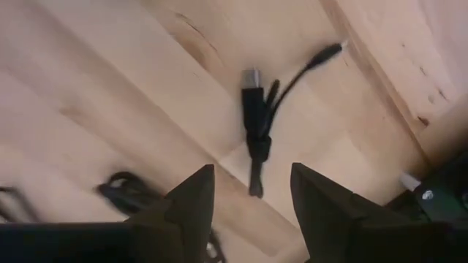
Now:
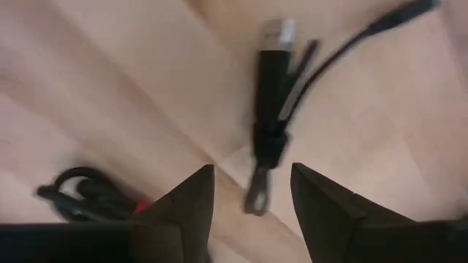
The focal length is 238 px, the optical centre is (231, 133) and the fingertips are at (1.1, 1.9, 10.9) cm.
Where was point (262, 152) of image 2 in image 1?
[255, 152]
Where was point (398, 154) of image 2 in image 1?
[345, 145]
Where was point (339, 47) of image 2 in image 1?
[291, 80]
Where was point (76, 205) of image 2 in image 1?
[123, 198]
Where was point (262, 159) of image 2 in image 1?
[255, 157]
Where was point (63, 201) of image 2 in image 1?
[115, 195]
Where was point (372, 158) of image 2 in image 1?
[328, 149]
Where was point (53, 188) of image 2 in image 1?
[105, 186]
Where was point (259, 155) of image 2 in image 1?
[253, 154]
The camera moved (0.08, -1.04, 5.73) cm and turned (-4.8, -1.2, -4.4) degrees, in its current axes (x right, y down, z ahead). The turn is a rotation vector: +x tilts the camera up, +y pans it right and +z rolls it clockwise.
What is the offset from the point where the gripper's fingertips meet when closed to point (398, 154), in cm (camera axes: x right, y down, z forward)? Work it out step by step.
In image 1: (345, 145)
Lens distortion: small
Without the rotation = (345, 145) rotated by (4.8, 1.2, 4.4) degrees = (350, 134)
Parallax in x = 350 − 398 = -48 px
Pixels from centre = 350 − 231 = 119 px
Depth = (focal length × move right − pixels from centre × move ahead) ÷ parallax = (238 × 0.08 − 119 × 5.73) ÷ (-48) = (19.04 − 681.87) ÷ (-48) = -662.83 ÷ (-48) = 13.8 cm
Right of the camera = (x − centre x) × depth ÷ focal length = (398 − 231) × 13.8 ÷ 238 = 9.7 cm
Down from the camera = (y − centre y) × depth ÷ focal length = (154 − 133) × 13.8 ÷ 238 = 1.2 cm
Offset = (right, down, depth) − fingertips = (9.7, 1.2, 13.8) − (1.1, 1.9, 10.9) = (8.6, -0.7, 2.9) cm
Between the fingers? no
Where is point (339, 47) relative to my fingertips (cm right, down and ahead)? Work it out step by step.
In image 1: (291, 80)
Lens distortion: small
Without the rotation = (291, 80) rotated by (4.8, 1.2, 4.4) degrees = (302, 63)
Parallax in x = 302 − 339 = -37 px
Pixels from centre = 302 − 231 = 71 px
Depth = (focal length × move right − pixels from centre × move ahead) ÷ parallax = (238 × 0.08 − 71 × 5.73) ÷ (-37) = (19.04 − 406.83) ÷ (-37) = -387.79 ÷ (-37) = 10.5 cm
Right of the camera = (x − centre x) × depth ÷ focal length = (339 − 231) × 10.5 ÷ 238 = 4.8 cm
Down from the camera = (y − centre y) × depth ÷ focal length = (47 − 133) × 10.5 ÷ 238 = -3.8 cm
Offset = (right, down, depth) − fingertips = (4.8, -3.8, 10.5) − (1.1, 1.9, 10.9) = (3.7, -5.7, -0.4) cm
Between the fingers? no
